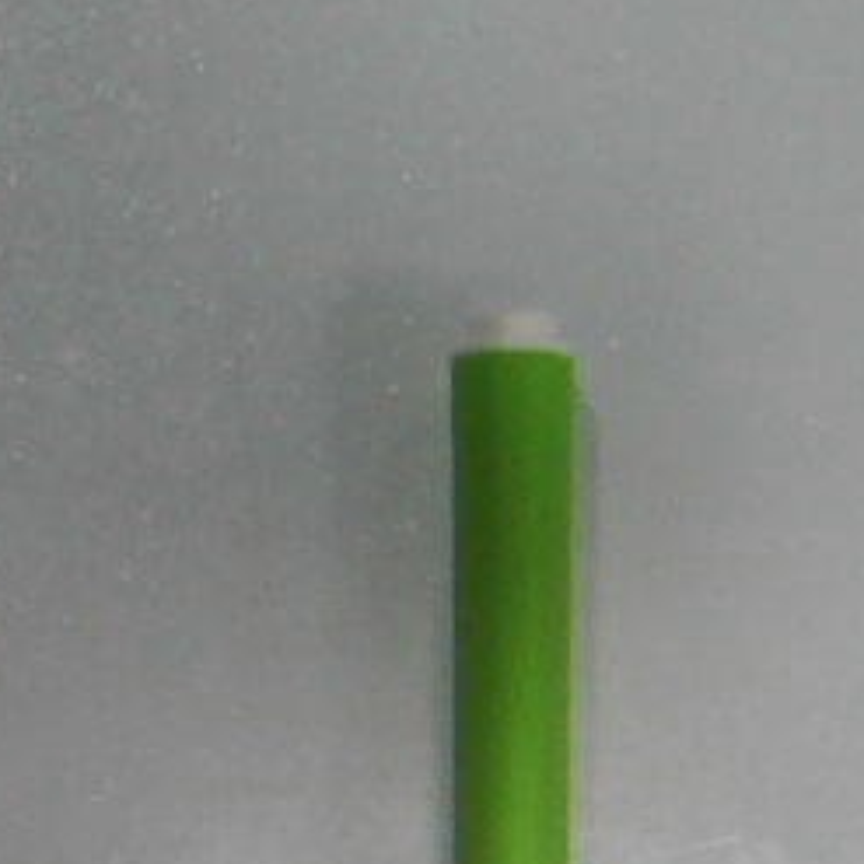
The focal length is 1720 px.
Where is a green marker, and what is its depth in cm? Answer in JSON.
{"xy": [512, 376], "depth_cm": 21.0}
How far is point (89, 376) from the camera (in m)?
0.225
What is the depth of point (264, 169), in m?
0.226
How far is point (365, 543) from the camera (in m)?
0.228
